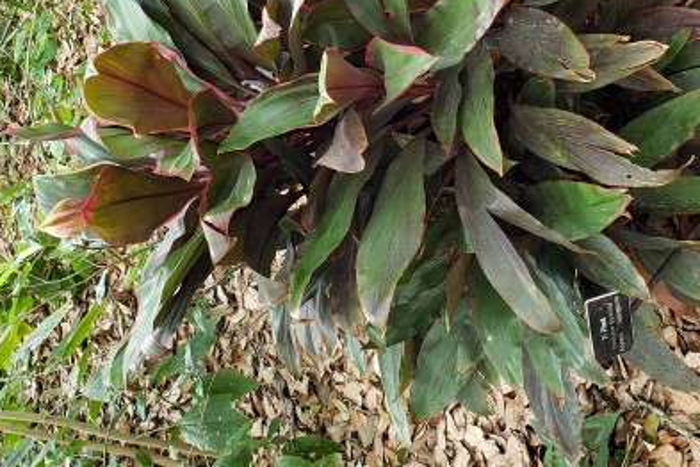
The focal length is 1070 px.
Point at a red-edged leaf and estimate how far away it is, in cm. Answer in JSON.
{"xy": [136, 204], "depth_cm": 182.4}
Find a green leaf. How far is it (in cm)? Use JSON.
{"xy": [392, 232], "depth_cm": 181.5}
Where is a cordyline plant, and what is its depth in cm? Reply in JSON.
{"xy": [408, 122], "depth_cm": 203.2}
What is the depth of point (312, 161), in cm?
201.2
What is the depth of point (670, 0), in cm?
210.6
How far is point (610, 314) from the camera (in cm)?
200.0
